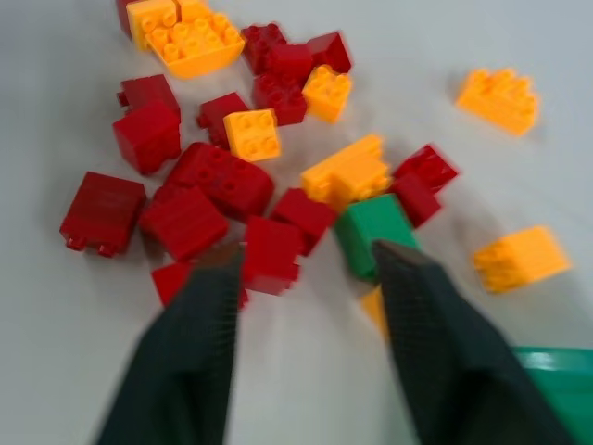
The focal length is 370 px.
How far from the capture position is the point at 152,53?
26.3cm

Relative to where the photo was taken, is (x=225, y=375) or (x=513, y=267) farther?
(x=513, y=267)

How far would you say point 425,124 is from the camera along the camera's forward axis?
0.278 meters

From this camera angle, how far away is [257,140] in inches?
8.67

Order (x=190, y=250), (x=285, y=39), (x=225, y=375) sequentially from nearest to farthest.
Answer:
(x=225, y=375) < (x=190, y=250) < (x=285, y=39)

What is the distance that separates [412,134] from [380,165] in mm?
73

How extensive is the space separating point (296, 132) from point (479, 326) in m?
0.206

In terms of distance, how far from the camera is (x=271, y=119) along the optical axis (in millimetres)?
224

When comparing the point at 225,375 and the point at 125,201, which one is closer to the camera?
the point at 225,375

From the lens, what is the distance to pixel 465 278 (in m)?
0.228

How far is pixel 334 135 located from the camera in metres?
0.257

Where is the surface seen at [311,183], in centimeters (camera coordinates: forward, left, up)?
(20.6, -1.1, 2.2)

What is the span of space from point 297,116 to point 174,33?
0.100 meters

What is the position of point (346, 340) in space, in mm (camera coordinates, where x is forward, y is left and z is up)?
(197, -30, -64)

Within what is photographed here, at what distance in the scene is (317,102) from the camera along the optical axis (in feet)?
0.815

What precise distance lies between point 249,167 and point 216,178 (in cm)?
2.1

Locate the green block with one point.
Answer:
(374, 236)

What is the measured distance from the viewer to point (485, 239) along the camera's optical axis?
243 millimetres
